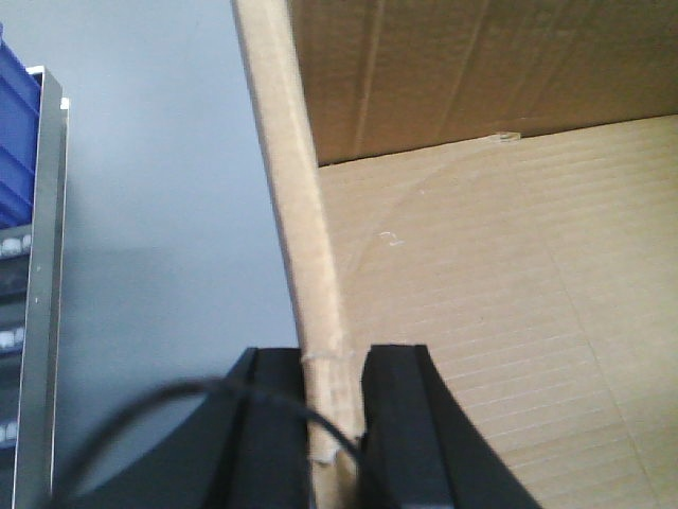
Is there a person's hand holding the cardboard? No, there is no hand in view.
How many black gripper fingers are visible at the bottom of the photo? Two gripper fingers
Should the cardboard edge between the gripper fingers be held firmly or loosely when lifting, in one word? Firmly
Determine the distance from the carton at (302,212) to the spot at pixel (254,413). 4.0 cm.
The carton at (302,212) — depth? 10.7 cm.
